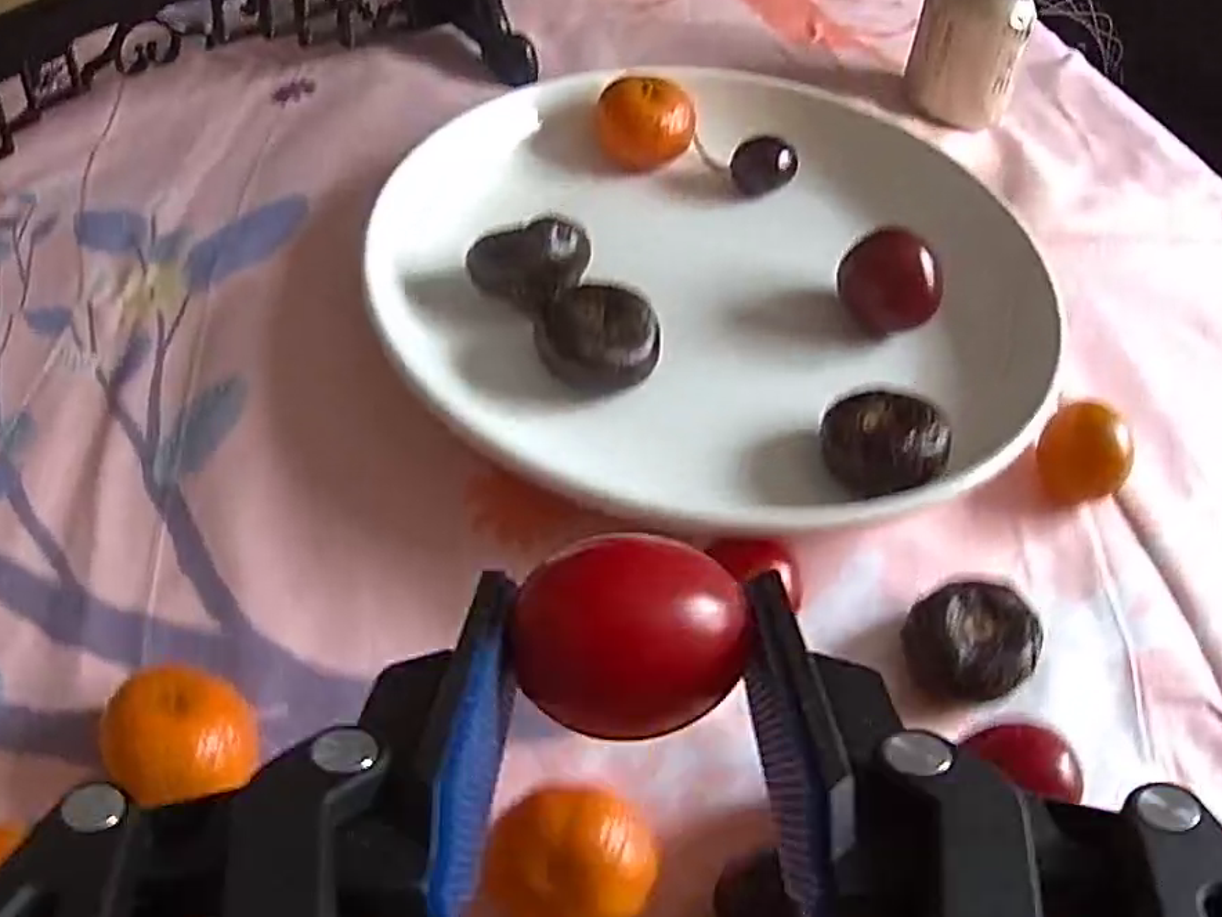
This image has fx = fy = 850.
What is the distance between the camera and the red plum located at 631,636? Write numbers in words.
four inches
Does the red plum located at 631,636 measure less than 2 inches from side to side?
yes
